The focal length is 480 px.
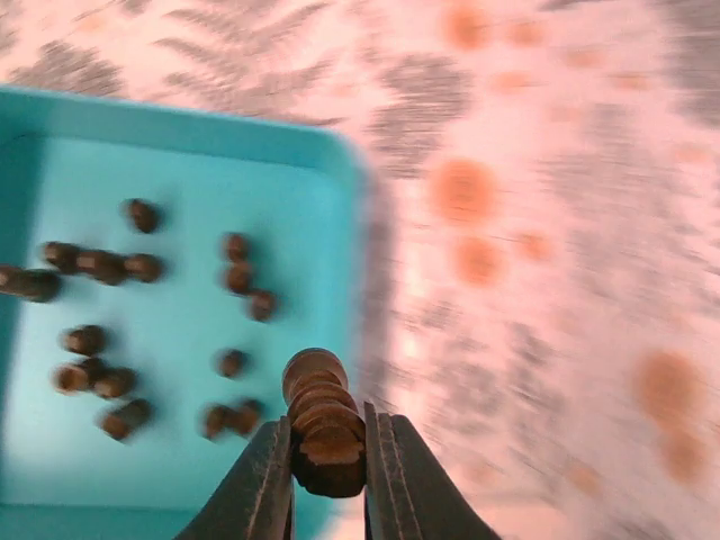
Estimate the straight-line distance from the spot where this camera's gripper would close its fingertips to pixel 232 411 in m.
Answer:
0.16

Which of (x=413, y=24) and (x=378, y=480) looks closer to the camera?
(x=378, y=480)

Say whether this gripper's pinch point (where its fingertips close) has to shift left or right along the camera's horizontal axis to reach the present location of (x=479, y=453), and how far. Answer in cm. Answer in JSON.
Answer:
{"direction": "right", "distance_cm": 7.1}

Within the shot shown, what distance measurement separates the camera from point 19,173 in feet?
0.77

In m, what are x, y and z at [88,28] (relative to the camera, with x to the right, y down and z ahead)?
(-0.150, -0.133, 0.255)

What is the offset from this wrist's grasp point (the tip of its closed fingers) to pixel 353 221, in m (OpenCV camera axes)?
(0.001, -0.058, 0.135)

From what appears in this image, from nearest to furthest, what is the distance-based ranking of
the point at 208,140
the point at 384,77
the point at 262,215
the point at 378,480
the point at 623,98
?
the point at 378,480 < the point at 208,140 < the point at 262,215 < the point at 384,77 < the point at 623,98

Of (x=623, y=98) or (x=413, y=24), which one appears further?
(x=623, y=98)

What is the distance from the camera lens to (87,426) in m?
0.23

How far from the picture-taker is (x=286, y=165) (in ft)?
0.88

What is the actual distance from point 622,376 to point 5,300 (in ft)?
1.14

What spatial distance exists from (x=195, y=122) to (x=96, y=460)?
0.561 feet

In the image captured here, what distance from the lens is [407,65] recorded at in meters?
0.29

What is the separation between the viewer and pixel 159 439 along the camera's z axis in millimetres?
235

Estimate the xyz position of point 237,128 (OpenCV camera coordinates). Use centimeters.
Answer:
(-5.7, -6.6, 22.2)

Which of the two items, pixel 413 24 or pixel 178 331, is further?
pixel 413 24

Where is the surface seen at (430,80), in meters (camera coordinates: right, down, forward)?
(0.042, -0.115, 0.297)

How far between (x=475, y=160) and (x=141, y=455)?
0.25 meters

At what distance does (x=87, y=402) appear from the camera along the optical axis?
0.23m

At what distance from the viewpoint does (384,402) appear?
26.5 cm

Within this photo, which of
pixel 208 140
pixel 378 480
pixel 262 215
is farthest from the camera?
pixel 262 215

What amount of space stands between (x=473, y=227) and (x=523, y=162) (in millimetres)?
55

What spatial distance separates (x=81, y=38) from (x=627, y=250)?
0.34 metres

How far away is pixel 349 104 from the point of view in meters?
0.28

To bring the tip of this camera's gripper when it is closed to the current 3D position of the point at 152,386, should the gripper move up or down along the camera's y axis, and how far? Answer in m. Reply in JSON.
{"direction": "down", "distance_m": 0.024}

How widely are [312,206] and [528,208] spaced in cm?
13.2

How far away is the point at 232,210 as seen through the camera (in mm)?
258
